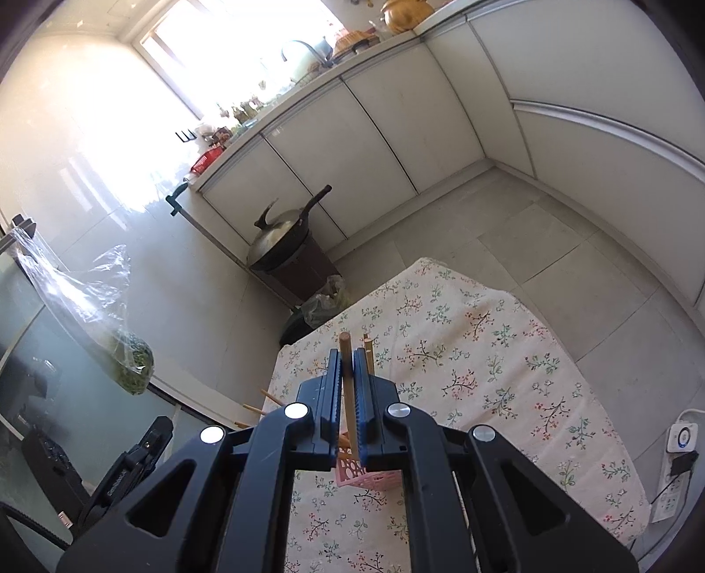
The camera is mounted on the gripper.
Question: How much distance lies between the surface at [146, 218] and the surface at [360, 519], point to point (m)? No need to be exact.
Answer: 1.02

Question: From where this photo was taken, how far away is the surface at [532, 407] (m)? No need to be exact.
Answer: 0.27

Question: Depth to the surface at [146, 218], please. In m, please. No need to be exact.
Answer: 0.73

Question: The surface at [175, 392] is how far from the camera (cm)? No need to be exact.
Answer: 46

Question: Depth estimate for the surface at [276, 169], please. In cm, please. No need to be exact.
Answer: 106

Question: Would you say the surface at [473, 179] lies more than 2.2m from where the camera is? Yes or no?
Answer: No.

